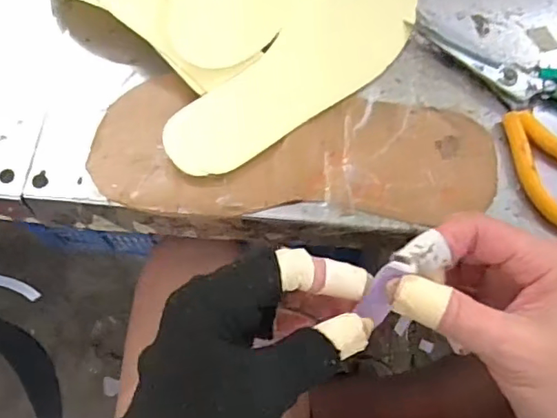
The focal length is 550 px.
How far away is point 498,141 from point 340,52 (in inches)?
4.60

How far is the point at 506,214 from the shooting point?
337mm

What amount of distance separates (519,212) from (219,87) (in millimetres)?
201

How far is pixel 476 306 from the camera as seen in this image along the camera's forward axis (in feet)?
0.760

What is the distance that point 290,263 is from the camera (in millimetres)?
234

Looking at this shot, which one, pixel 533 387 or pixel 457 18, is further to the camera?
pixel 457 18

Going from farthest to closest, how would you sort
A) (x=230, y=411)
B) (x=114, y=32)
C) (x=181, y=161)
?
(x=114, y=32)
(x=181, y=161)
(x=230, y=411)

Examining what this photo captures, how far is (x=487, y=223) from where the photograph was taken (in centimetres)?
24.6

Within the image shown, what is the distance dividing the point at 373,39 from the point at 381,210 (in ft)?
0.396

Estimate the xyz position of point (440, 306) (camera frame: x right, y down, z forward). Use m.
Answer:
(0.069, 0.042, 0.233)

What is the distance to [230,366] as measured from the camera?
21.3 cm

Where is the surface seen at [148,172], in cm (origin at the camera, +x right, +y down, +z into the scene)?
(-8.3, -2.3, 34.9)

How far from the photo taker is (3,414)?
3.237 feet

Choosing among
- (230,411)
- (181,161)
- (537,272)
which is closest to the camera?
(230,411)

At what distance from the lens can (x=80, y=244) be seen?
1.047 metres

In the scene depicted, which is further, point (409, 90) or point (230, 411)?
point (409, 90)

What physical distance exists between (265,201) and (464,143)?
0.425 feet

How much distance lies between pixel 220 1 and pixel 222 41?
0.024 meters

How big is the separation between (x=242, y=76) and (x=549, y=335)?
234mm

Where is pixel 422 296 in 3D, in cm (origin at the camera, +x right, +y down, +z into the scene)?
(6.2, 3.8, 23.5)

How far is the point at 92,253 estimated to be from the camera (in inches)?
41.51

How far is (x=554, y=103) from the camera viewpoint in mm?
369
